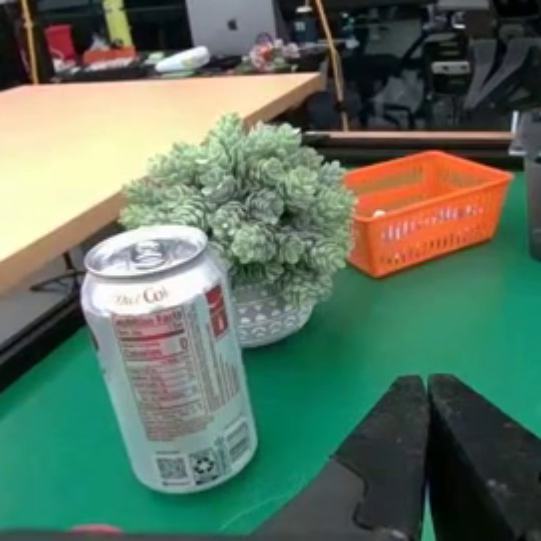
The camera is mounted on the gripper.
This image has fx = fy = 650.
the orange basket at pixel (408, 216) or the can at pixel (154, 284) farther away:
the orange basket
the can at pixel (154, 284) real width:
2.5 inches
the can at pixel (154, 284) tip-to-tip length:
5.1 inches
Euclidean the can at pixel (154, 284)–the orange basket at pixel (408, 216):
10.6 inches
